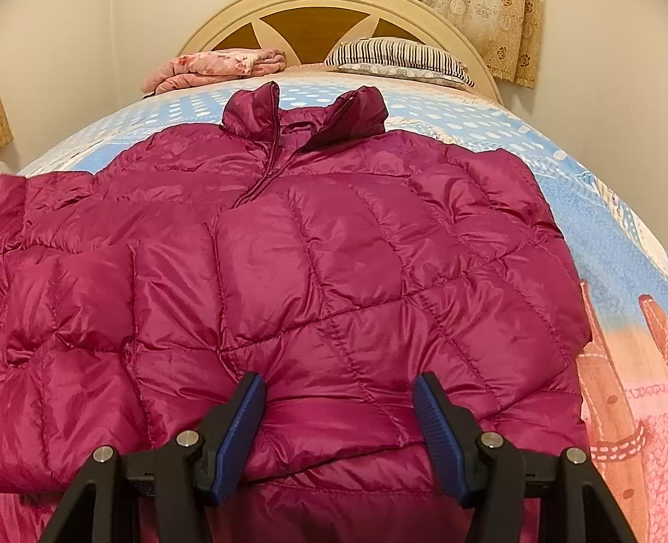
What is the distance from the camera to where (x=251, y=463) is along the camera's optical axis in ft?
0.285

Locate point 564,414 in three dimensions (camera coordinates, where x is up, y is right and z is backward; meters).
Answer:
(-0.058, 0.099, -0.092)

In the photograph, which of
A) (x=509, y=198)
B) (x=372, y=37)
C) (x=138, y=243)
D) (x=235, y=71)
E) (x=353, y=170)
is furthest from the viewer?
(x=372, y=37)

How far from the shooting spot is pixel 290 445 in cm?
9.1

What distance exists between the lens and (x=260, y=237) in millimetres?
165

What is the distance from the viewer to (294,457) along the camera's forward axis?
0.292ft

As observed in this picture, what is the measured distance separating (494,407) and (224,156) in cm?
28.4

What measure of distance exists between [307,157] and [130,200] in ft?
0.516

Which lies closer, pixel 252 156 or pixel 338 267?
pixel 338 267

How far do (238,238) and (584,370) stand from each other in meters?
0.213

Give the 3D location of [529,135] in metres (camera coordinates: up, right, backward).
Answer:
(0.310, 0.423, -0.526)

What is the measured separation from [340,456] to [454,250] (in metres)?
0.119

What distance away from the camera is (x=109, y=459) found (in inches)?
2.13

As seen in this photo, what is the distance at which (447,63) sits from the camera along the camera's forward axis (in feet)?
3.323

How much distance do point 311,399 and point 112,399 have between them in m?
0.082

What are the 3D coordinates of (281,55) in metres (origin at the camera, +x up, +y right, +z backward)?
(1.052, -0.253, -1.203)

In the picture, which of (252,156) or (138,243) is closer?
(138,243)

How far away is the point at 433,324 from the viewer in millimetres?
126

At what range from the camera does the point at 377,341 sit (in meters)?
0.120

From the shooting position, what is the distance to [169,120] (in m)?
0.513

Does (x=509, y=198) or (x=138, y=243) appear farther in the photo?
(x=509, y=198)

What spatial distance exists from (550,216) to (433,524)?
8.10 inches

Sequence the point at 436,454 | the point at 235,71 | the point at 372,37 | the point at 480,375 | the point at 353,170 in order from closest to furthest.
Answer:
the point at 436,454, the point at 480,375, the point at 353,170, the point at 235,71, the point at 372,37
